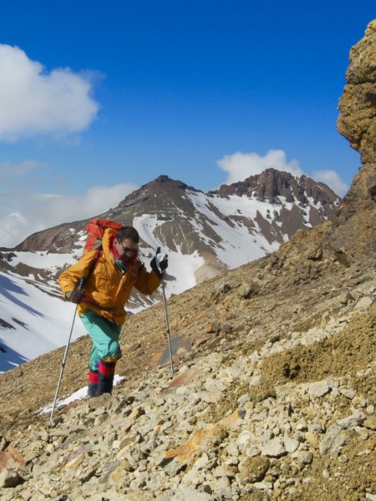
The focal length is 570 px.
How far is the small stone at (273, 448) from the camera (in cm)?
485.9
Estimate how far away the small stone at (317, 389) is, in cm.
541.4
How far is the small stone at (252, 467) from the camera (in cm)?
469.1
